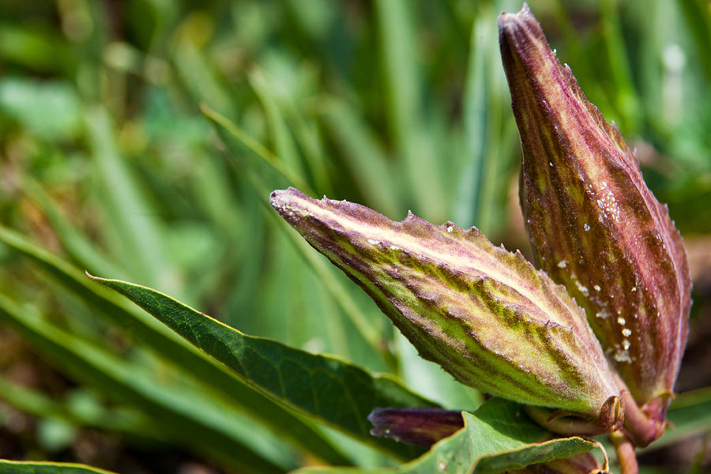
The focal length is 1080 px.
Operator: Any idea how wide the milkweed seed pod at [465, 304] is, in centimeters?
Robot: 2.1 centimeters
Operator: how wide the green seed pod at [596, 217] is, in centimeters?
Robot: 2.2 centimeters
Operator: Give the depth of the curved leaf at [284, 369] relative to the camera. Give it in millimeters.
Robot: 207 millimeters
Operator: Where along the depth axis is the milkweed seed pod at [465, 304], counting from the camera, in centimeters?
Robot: 17.5 centimeters
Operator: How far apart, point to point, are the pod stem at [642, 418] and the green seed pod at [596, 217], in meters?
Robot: 0.039 meters
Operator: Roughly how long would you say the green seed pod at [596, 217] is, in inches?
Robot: 2.9 inches
